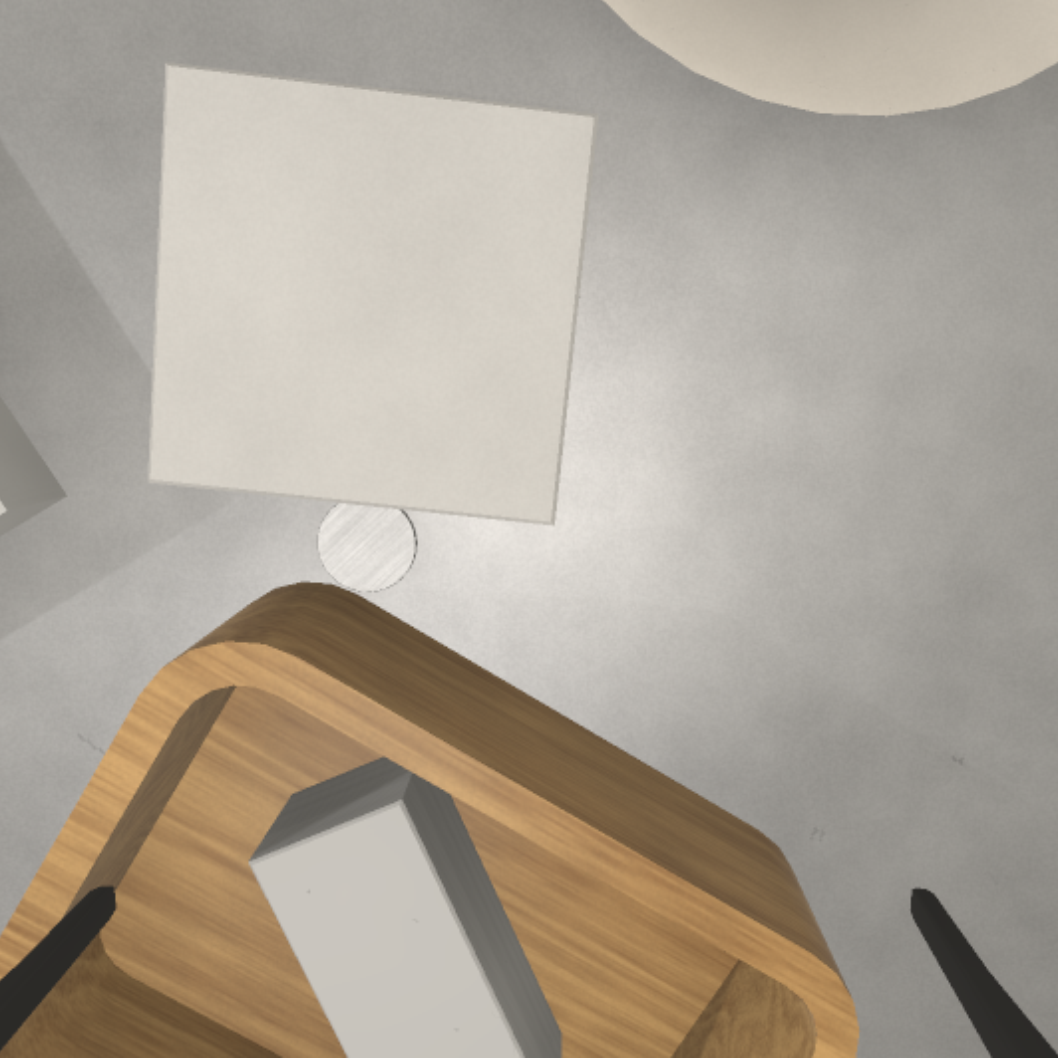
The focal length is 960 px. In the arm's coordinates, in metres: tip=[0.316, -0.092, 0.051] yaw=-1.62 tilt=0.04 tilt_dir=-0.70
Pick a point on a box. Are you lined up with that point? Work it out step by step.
Box: pixel (366, 293)
Where the gripper would land: (534, 676)
Offset right in the image ≈ -0.030 m
Offset up in the image ≈ 0.082 m
Image right, in the arm's axes = (cos(yaw), sin(yaw)) = (cos(-1.62), sin(-1.62)) = (-0.049, -0.999)
Image up, in the arm's axes = (-sin(yaw), cos(yaw)) = (0.999, -0.049)
Move = offset right · image right + offset up · image up = -0.030 · (-0.049, -0.999) + 0.082 · (0.999, -0.049) = (0.083, 0.026) m
Goal = tip + move = (0.316, -0.092) + (0.083, 0.026) = (0.399, -0.066) m
Distance to move = √(0.083² + 0.026²) = 0.087 m
Lined up (within 0.02 m)? 0.087 ≥ 0.02, so no
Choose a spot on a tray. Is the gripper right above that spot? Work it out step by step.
Tray: pixel (470, 738)
Where the gripper would land: (534, 676)
Offset right in the image ≈ -0.011 m
Offset up in the image ≈ 0.001 m
Image right, in the arm's axes = (cos(yaw), sin(yaw)) = (cos(-1.62), sin(-1.62)) = (-0.049, -0.999)
Image up, in the arm's axes = (-sin(yaw), cos(yaw)) = (0.999, -0.049)
Move = offset right · image right + offset up · image up = -0.011 · (-0.049, -0.999) + 0.001 · (0.999, -0.049) = (0.002, 0.011) m
Goal = tip + move = (0.316, -0.092) + (0.002, 0.011) = (0.318, -0.081) m
Distance to move = √(0.002² + 0.011²) = 0.011 m
Lined up (within 0.02 m)? 0.011 < 0.02, so yes
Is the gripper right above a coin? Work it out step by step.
Coin: pixel (366, 545)
Where the gripper would land: (534, 676)
Offset right in the image ≈ -0.037 m
Offset up in the image ≈ 0.030 m
Image right, in the arm's axes = (cos(yaw), sin(yaw)) = (cos(-1.62), sin(-1.62)) = (-0.049, -0.999)
Image up, in the arm's axes = (-sin(yaw), cos(yaw)) = (0.999, -0.049)
Move = offset right · image right + offset up · image up = -0.037 · (-0.049, -0.999) + 0.030 · (0.999, -0.049) = (0.032, 0.035) m
Goal = tip + move = (0.316, -0.092) + (0.032, 0.035) = (0.348, -0.057) m
Distance to move = √(0.032² + 0.035²) = 0.047 m
Lined up (within 0.02 m)? 0.047 ≥ 0.02, so no
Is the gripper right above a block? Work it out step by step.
Block: pixel (400, 921)
Where the gripper would land: (534, 676)
Offset right in the image ≈ -0.025 m
Offset up in the image ≈ -0.038 m
Image right, in the arm's axes = (cos(yaw), sin(yaw)) = (cos(-1.62), sin(-1.62)) = (-0.049, -0.999)
Image up, in the arm's axes = (-sin(yaw), cos(yaw)) = (0.999, -0.049)
Move = offset right · image right + offset up · image up = -0.025 · (-0.049, -0.999) + (-0.038) · (0.999, -0.049) = (-0.037, 0.027) m
Goal = tip + move = (0.316, -0.092) + (-0.037, 0.027) = (0.279, -0.065) m
Distance to move = √((-0.037)² + 0.027²) = 0.046 m
Lined up (within 0.02 m)? 0.046 ≥ 0.02, so no
